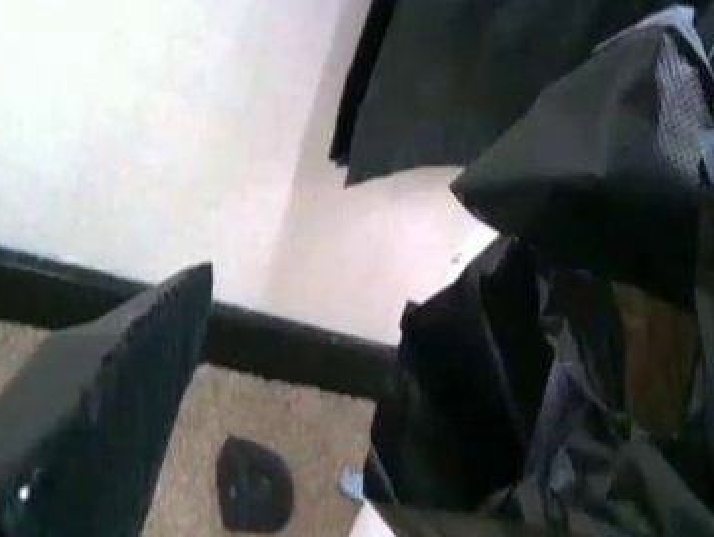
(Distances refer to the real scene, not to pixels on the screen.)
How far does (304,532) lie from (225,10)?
0.956 ft

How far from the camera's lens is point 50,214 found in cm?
44.7

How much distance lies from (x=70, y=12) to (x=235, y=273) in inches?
7.10

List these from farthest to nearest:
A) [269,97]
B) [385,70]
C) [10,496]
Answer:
[269,97], [385,70], [10,496]

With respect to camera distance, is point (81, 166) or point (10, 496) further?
point (81, 166)

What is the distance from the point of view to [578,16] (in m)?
0.365

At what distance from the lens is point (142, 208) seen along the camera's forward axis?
45.5 cm

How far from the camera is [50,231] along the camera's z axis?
456 millimetres

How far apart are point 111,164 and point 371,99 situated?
7.33 inches

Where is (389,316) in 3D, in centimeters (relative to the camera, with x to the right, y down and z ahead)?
(3.1, 3.2, 55.1)

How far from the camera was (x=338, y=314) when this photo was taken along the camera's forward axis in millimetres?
540

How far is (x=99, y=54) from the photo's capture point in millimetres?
391

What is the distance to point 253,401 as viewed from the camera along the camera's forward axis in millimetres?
540

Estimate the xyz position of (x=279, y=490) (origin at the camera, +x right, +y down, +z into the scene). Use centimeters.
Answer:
(-5.8, 13.1, 50.4)

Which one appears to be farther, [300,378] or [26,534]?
[300,378]

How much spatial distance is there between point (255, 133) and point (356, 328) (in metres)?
0.172

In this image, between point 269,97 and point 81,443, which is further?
point 269,97

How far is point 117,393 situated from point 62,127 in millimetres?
360

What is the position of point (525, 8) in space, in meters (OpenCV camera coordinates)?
(0.096, -0.109, 0.352)

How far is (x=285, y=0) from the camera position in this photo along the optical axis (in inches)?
15.19

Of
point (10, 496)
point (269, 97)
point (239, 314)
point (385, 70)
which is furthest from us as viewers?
point (239, 314)

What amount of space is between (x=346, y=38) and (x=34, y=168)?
20.9cm

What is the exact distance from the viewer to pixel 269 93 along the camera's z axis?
16.50 inches
